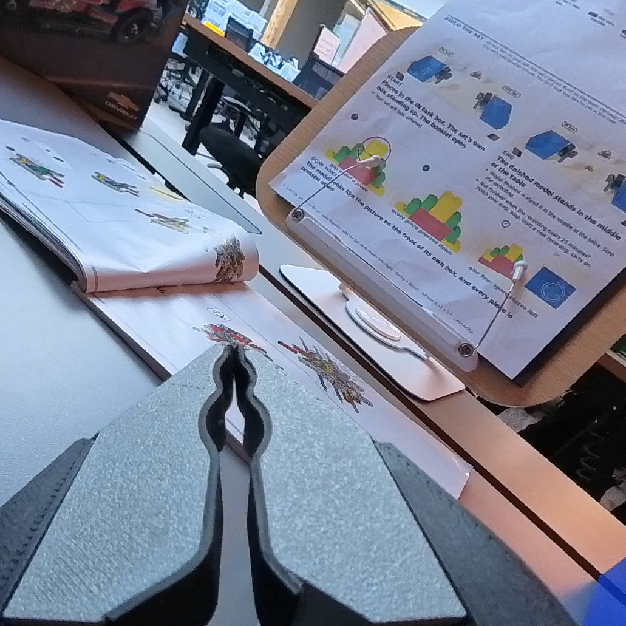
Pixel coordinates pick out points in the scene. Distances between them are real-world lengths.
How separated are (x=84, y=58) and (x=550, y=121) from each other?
56.6cm

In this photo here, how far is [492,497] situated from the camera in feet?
1.313

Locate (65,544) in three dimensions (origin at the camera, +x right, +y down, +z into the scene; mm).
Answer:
(-37, 35, 64)

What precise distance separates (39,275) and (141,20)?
0.531m

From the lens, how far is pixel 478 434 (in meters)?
0.509

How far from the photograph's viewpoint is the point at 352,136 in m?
0.511

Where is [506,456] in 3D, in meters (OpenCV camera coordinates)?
(0.186, 0.147, 0.499)

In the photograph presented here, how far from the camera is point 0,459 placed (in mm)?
169

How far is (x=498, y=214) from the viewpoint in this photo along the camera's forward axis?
1.552 ft

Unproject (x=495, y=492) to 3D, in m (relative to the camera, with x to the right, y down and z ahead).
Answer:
(0.148, 0.153, 0.414)

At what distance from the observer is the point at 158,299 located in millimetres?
341

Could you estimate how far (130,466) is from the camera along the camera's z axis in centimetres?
8.2

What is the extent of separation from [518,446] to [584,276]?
197mm

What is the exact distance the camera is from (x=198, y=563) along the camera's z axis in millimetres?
65

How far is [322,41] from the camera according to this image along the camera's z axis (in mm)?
4027
